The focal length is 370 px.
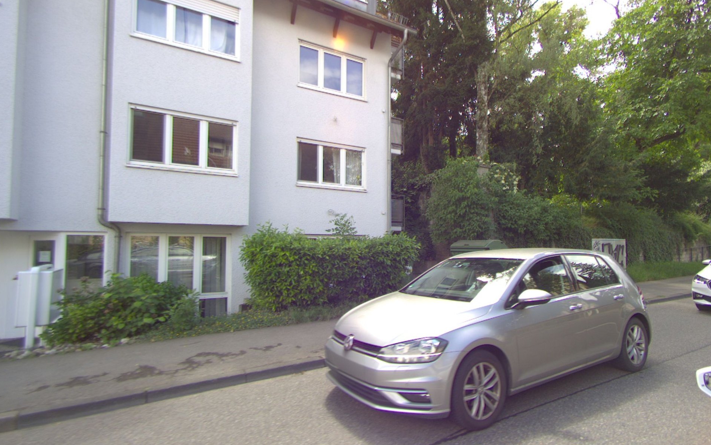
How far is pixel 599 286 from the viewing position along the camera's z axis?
4.22 metres

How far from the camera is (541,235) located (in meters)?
13.0

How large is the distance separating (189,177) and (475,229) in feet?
26.4

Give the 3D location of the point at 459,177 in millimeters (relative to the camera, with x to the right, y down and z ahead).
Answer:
(3200, -1322, 11313)

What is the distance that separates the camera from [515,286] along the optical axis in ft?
11.6

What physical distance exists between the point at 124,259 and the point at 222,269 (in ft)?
6.75

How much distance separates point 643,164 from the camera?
21.6m

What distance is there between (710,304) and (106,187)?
13.7 m

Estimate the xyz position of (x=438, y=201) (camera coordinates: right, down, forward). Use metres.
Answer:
(2.68, -0.65, 11.83)

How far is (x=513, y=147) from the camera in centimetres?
1533

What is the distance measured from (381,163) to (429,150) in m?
6.12

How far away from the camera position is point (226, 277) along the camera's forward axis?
9046mm

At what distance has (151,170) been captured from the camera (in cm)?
783

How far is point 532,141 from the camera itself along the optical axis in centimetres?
1216

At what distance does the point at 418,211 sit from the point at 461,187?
4.11 meters

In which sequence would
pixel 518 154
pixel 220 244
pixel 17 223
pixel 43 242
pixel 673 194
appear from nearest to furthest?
pixel 17 223, pixel 43 242, pixel 220 244, pixel 518 154, pixel 673 194

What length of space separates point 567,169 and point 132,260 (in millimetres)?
14569

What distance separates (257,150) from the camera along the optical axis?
946cm

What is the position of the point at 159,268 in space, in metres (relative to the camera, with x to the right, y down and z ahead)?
(-4.45, 1.00, 8.34)

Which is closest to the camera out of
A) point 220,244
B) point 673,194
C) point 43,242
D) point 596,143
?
point 43,242

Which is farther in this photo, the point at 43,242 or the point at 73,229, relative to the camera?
the point at 43,242

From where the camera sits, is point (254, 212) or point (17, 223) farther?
point (254, 212)

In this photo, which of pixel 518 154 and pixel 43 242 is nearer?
pixel 43 242
